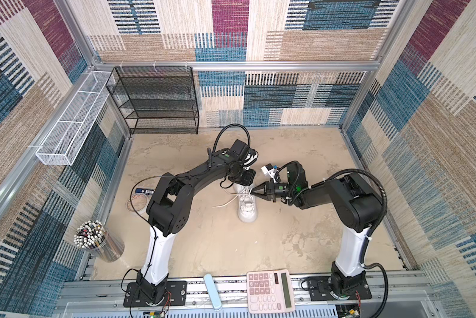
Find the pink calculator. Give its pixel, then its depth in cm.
(275, 286), 74.0 cm
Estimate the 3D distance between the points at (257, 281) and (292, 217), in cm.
28.3
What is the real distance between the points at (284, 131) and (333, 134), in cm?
26.1
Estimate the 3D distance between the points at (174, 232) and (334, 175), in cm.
44.7
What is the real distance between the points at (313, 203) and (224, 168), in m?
0.310
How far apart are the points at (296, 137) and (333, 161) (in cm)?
21.6
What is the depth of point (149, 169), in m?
1.069
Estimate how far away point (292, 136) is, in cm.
118.5
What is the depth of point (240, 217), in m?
0.894
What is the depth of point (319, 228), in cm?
88.7
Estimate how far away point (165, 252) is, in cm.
61.2
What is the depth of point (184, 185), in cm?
56.3
